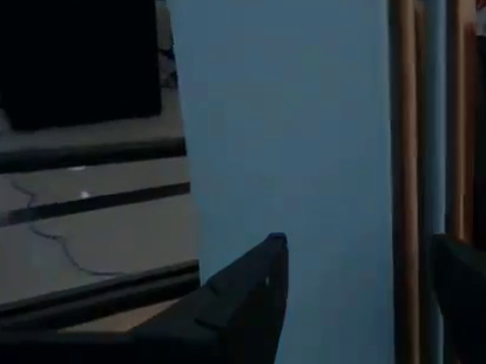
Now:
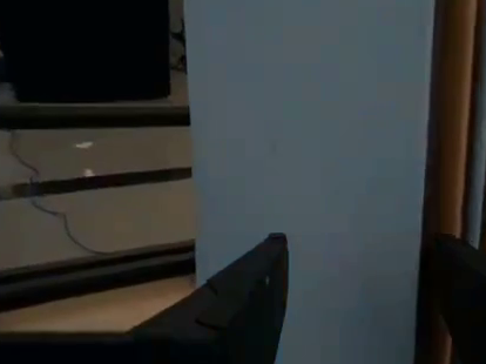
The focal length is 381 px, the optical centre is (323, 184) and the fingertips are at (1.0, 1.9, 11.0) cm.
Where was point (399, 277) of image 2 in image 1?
[377, 282]
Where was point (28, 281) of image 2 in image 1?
[37, 310]
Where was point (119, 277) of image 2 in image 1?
[125, 301]
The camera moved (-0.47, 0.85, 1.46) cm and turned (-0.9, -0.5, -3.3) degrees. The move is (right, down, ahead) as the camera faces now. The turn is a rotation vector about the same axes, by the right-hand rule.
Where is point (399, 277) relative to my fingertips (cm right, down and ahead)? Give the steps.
In image 1: (377, 282)
Lens distortion: small
With the camera's turn undone = (377, 282) rotated by (0.9, 0.5, 3.3) degrees = (375, 279)
Disparity in x = 375 - 399 = -24 px
Pixels from centre = 375 - 323 = 52 px
Depth = (focal length · move right - pixels from centre · move ahead) / disparity = (381 · (-0.47) - 52 · 1.46) / (-24) = (-179.07 - 75.92) / (-24) = -254.99 / (-24) = 10.6 cm
Right of the camera = (x - centre x) · depth / focal length = (399 - 323) · 10.6 / 381 = 2.1 cm
Down from the camera = (y - centre y) · depth / focal length = (277 - 184) · 10.6 / 381 = 2.6 cm
From the fingertips = (right, down, depth) - fingertips = (2.1, 2.6, 10.6) - (1.0, 1.9, 11.0) = (1.1, 0.7, -0.4) cm
Would closing now pinch that exact spot? yes
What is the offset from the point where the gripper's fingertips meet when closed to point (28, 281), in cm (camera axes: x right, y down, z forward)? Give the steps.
In image 1: (37, 310)
Lens distortion: small
With the camera's turn undone = (37, 310) rotated by (0.9, 0.5, 3.3) degrees = (37, 286)
Disparity in x = 37 - 28 = 9 px, too small to triangulate
Depth by eye ≈ 25.1 cm
Right of the camera ≈ -19.7 cm
Down from the camera ≈ 6.4 cm
From the fingertips = (right, down, depth) - fingertips = (-19.7, 6.4, 25.1) - (1.0, 1.9, 11.0) = (-20.7, 4.5, 14.1) cm
Would closing now pinch that exact spot? no
